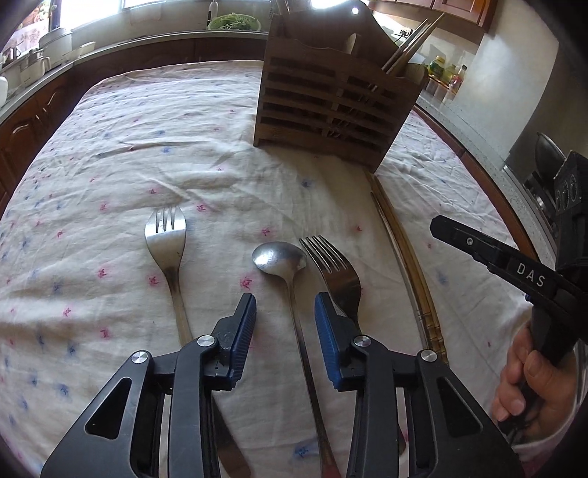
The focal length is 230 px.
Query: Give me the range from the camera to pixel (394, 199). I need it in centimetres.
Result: 21.7 centimetres
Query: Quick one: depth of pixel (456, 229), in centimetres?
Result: 13.2 centimetres
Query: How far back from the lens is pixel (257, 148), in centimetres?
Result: 21.3 centimetres
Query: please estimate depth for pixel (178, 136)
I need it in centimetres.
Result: 20.5 centimetres
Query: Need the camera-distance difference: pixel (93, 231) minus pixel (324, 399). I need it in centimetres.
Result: 2.3 centimetres
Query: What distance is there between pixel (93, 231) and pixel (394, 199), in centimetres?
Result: 27.9 centimetres
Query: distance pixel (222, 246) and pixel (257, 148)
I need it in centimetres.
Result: 11.8 centimetres
